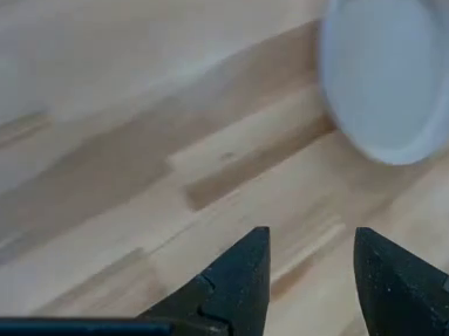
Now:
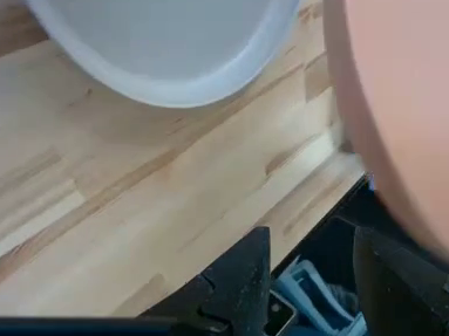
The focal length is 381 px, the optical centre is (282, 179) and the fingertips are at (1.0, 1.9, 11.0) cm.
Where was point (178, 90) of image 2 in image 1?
[396, 153]
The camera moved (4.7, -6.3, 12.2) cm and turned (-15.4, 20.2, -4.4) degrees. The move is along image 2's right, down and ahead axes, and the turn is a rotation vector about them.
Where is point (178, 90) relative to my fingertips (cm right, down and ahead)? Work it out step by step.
Match in image 1: (396, 153)
Lens distortion: small
With the camera's turn undone = (396, 153) rotated by (15.4, -20.2, 4.4) degrees = (266, 52)
Parallax in x = 266 - 178 = 88 px
Pixels from centre = 266 - 282 = -16 px
Depth = (focal length * move right - pixels from centre * move ahead) / parallax = (381 * 4.7 - (-16) * 12.2) / 88 = (1790.7 - (-195.2)) / 88 = 1985.9 / 88 = 22.6 cm
Right of the camera = (x - centre x) * depth / focal length = (178 - 282) * 22.6 / 381 = -6.2 cm
Down from the camera = (y - centre y) * depth / focal length = (90 - 179) * 22.6 / 381 = -5.3 cm
Offset = (right, down, depth) - fingertips = (-6.2, -5.3, 22.6) - (1.0, 1.9, 11.0) = (-7.2, -7.2, 11.6) cm
Between the fingers? no
